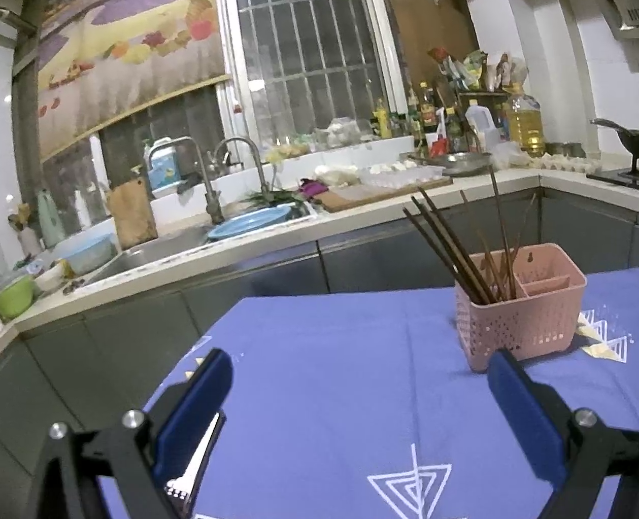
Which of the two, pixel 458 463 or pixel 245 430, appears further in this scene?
pixel 245 430

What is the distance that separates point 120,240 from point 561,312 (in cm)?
144.4

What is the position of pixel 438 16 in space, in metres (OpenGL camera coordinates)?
(0.551, 1.255, -1.156)

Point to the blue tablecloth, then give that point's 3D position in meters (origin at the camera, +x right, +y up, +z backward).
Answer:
[343, 354], at (0.034, -0.139, -0.442)

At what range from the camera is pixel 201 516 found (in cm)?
23.2

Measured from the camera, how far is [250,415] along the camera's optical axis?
1.204 ft

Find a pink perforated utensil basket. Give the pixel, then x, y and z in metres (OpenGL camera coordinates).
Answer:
(522,310), at (0.222, -0.056, -0.291)

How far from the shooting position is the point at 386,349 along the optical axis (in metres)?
0.43

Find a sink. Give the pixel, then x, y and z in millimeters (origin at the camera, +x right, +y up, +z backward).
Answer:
(155, 251), at (-594, 33, -1022)

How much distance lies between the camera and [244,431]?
0.34 meters

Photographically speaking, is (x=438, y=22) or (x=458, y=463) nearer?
(x=458, y=463)

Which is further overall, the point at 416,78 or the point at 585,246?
the point at 416,78

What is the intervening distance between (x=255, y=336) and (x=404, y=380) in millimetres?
287

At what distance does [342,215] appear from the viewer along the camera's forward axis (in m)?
0.77

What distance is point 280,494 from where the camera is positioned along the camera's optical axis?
0.25 meters

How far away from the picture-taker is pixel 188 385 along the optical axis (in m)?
0.08

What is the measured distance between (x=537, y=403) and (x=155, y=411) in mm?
106

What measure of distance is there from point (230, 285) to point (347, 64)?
1.24 metres

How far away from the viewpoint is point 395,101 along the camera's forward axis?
1.27 metres

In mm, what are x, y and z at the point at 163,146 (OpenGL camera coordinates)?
(-548, 387, -943)
